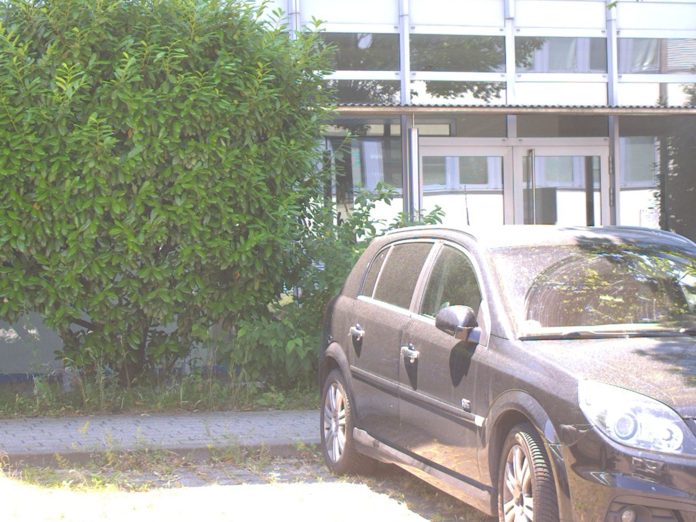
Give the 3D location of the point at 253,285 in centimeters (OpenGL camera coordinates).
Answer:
(-75, -19, -1245)

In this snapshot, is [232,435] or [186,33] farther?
[186,33]

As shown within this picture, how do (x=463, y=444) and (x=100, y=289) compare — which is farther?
(x=100, y=289)

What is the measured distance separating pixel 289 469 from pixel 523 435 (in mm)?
3156

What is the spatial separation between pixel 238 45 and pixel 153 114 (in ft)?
3.83

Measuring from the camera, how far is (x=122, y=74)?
38.2ft

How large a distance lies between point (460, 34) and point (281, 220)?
17.5 feet

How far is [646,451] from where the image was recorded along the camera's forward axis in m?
6.17

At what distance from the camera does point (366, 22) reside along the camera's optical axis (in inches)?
650

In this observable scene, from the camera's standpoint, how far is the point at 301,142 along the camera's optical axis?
12.6 metres

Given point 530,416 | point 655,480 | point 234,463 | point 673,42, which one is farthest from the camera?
point 673,42

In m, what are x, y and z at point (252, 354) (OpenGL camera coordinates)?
(-0.74, -0.71, -12.15)

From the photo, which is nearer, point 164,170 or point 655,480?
point 655,480

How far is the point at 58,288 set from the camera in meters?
11.6

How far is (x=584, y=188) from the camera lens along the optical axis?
70.8 ft

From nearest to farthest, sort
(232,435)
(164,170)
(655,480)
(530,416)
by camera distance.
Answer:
(655,480) < (530,416) < (232,435) < (164,170)

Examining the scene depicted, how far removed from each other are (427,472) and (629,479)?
209 cm

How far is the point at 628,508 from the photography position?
19.7ft

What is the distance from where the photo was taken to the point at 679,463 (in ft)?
19.8

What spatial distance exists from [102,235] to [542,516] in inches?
227

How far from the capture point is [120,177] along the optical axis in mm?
11430

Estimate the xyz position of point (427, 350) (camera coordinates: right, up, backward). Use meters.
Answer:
(0.40, -0.45, -7.85)

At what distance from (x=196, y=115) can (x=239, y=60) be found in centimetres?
73
